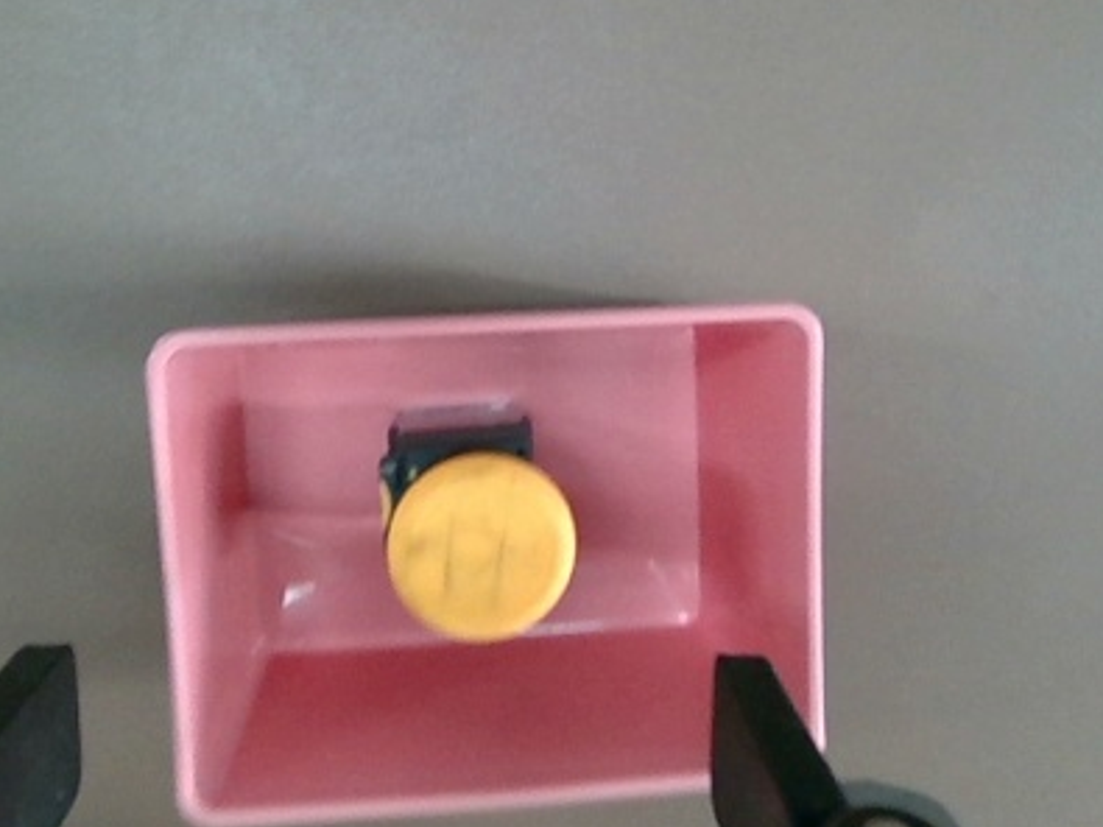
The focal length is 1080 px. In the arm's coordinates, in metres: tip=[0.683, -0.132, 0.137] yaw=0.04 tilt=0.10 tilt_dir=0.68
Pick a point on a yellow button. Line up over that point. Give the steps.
Yellow button: at (481, 543)
Spot straight below the gripper: (398, 563)
Gap right in the picture ≈ 0.016 m
Gap up in the picture ≈ 0.004 m
Picture right, in the arm's axes = (cos(yaw), sin(yaw)) = (cos(0.04), sin(0.04)) = (0.999, 0.040)
Picture up, in the arm's axes = (-sin(yaw), cos(yaw)) = (-0.040, 0.999)
Move = gap right · picture right + gap up · picture up = 0.016 · (0.999, 0.040) + 0.004 · (-0.040, 0.999) = (0.016, 0.005) m
New position = tip + move = (0.683, -0.132) + (0.016, 0.005) = (0.699, -0.127) m
Distance to move = √(0.016² + 0.005²) = 0.017 m
Lined up before moving (within 0.02 m)? 0.017 < 0.02, so yes
